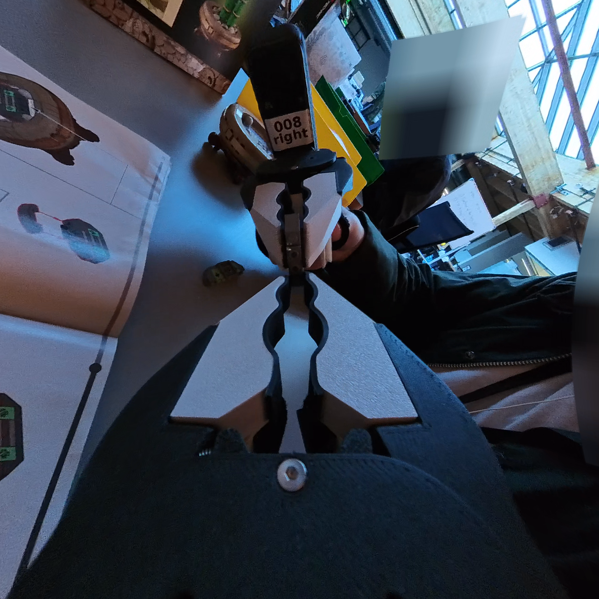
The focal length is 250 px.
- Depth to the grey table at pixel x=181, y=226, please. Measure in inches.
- 8.7 in
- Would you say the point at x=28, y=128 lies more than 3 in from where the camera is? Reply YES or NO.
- YES
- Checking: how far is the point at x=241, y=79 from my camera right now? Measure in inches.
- 21.2 in
